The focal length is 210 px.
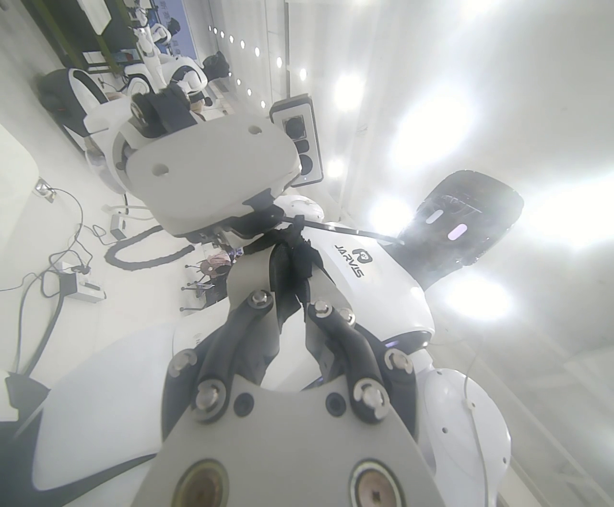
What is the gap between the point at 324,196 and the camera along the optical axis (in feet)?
19.030

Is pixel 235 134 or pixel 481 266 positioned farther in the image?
pixel 481 266

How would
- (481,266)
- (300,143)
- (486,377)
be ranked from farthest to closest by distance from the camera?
(486,377) > (481,266) > (300,143)

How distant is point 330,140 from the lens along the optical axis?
4986 mm

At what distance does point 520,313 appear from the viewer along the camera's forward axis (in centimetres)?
294.3

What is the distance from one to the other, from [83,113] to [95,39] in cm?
133.1

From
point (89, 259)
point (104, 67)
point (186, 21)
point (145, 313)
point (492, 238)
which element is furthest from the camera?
point (186, 21)

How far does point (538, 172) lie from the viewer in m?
2.371

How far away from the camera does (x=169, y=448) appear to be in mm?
52

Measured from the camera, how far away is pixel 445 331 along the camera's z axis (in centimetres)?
405.9

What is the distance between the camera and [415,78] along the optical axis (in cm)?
314.6

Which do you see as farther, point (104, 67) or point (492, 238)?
point (104, 67)

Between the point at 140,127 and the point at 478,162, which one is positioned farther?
the point at 478,162

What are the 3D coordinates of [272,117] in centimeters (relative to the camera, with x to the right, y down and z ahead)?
(-1.8, -10.4, 16.6)

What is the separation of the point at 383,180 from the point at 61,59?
4.694m

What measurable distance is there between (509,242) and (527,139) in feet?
4.005

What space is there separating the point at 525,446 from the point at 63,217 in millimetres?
6278

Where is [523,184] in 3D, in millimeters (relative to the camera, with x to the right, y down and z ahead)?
(2681, -789, 2509)

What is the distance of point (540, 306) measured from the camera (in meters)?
2.720

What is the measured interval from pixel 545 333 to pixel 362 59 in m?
4.892

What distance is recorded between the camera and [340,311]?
0.090 m

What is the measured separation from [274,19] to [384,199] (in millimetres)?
4711

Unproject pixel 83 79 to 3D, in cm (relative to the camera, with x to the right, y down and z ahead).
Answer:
(-180.5, -146.5, 181.7)
